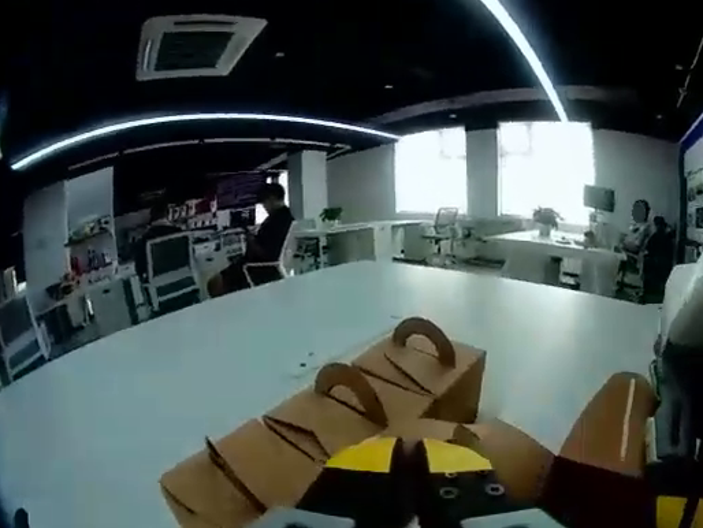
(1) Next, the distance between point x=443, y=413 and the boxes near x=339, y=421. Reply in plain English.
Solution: Just about 0.09 metres.
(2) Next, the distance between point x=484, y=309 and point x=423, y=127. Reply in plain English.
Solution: Just about 4.79 metres.
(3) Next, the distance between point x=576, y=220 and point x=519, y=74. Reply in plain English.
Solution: Just about 2.21 metres.
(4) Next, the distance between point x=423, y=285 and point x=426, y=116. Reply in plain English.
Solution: Just about 4.44 metres.
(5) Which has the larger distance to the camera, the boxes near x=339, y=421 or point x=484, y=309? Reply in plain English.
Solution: Point x=484, y=309.
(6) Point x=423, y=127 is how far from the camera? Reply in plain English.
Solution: Looks like 4.55 metres.
